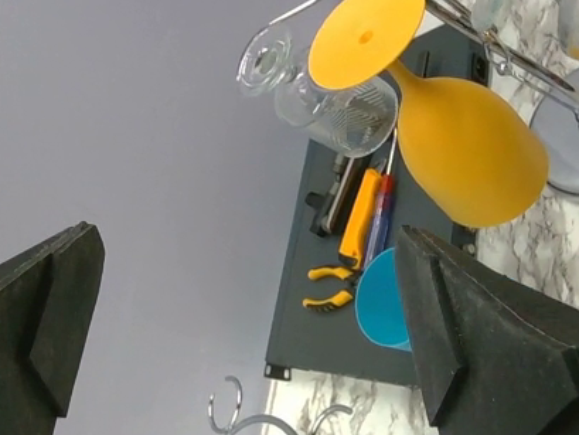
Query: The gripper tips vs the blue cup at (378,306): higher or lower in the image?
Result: higher
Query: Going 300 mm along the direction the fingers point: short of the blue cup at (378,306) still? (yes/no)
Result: no
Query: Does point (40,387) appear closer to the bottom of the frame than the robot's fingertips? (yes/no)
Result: yes
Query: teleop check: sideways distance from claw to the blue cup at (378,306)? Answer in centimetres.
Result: right 10.1 cm
